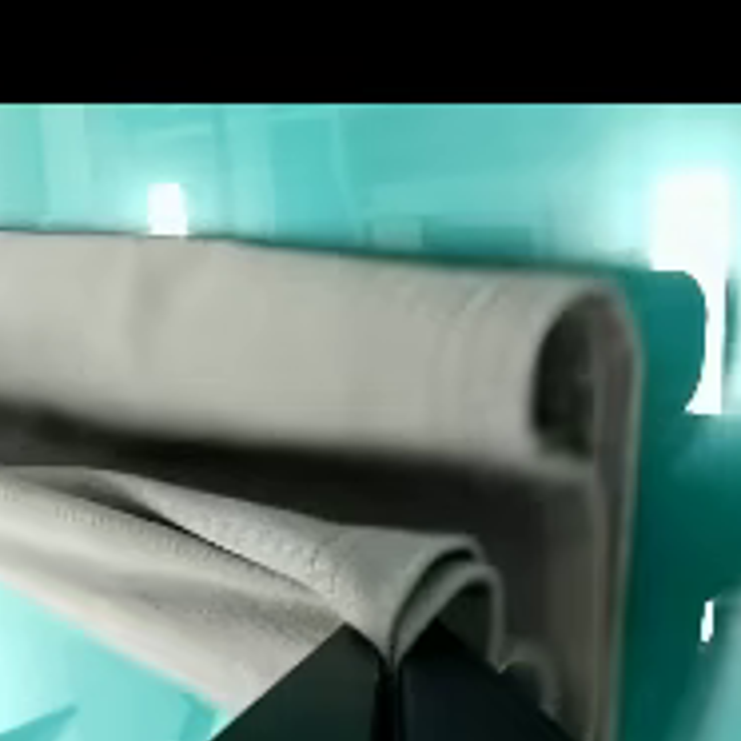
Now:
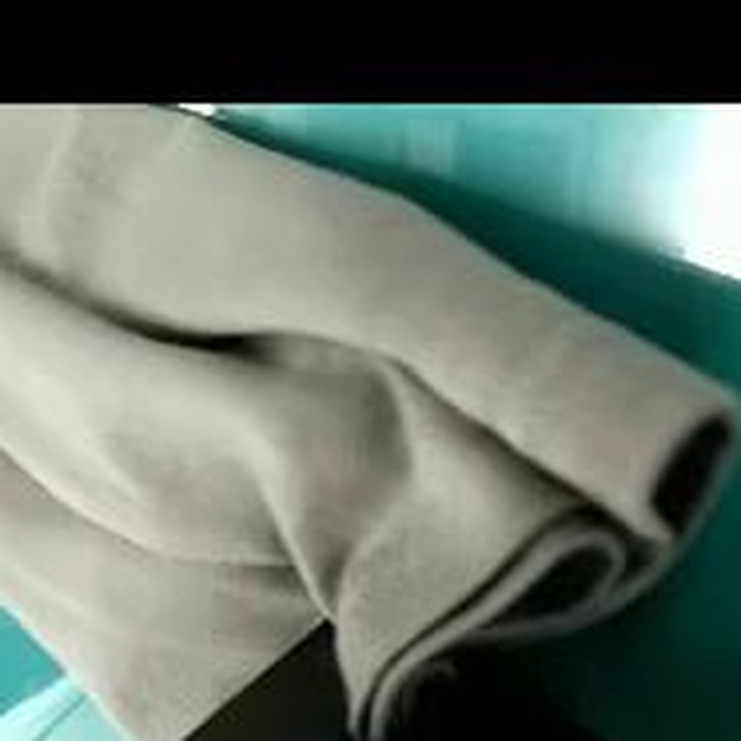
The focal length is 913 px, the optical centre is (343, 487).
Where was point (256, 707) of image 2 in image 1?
on the gripper
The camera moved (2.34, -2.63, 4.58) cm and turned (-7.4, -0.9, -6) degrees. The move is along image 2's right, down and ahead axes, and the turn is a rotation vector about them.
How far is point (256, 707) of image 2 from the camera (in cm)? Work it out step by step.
Same point in image 1: it moves with the camera, so can't triangulate
Depth ≈ 12.0 cm
